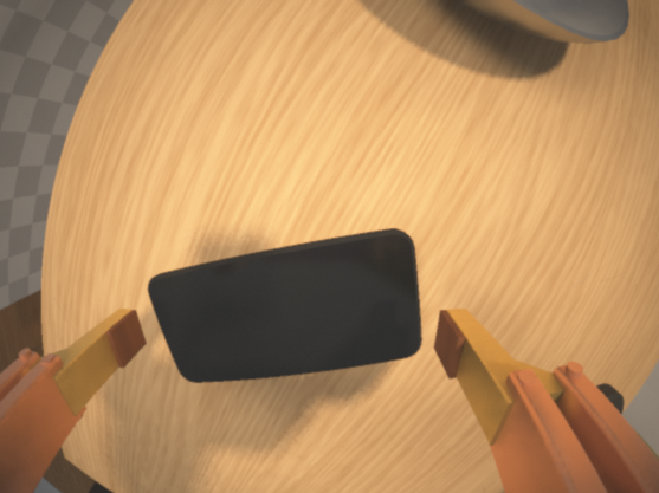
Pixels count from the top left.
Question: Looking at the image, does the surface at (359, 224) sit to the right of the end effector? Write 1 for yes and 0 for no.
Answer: 1

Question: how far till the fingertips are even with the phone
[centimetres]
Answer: 4.6 cm

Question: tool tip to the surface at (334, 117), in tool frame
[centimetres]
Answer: right 1.8 cm, up 7.4 cm, forward 6.1 cm

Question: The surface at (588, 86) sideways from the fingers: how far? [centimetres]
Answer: right 17.7 cm

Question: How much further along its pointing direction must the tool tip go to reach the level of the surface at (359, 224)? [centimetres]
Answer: 5.7 cm

